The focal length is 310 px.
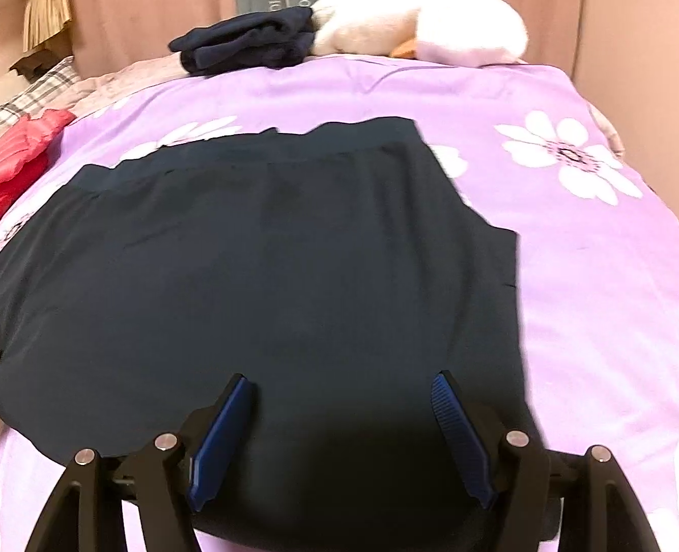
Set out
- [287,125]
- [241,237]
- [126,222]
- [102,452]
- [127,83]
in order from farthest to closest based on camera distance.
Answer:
1. [127,83]
2. [287,125]
3. [126,222]
4. [241,237]
5. [102,452]

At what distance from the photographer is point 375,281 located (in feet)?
0.479

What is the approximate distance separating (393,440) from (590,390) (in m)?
0.119

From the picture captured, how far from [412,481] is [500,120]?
0.500 meters

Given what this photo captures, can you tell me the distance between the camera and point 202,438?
7.1 centimetres

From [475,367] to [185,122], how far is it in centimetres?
57.6

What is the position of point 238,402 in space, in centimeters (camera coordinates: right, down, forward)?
(-3.5, 4.3, 9.7)

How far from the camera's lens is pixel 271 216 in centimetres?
19.0

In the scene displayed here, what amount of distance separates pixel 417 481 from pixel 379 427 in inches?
0.99

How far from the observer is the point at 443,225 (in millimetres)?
169

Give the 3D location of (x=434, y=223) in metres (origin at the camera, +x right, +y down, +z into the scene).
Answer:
(0.053, -0.030, 0.170)

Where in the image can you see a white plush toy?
(419, 22)

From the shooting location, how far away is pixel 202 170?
243mm

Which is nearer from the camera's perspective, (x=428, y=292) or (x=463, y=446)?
(x=463, y=446)

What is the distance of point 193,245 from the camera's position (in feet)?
0.594

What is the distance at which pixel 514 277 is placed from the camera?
0.150 metres

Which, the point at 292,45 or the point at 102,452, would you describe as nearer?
the point at 102,452

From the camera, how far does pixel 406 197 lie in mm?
188
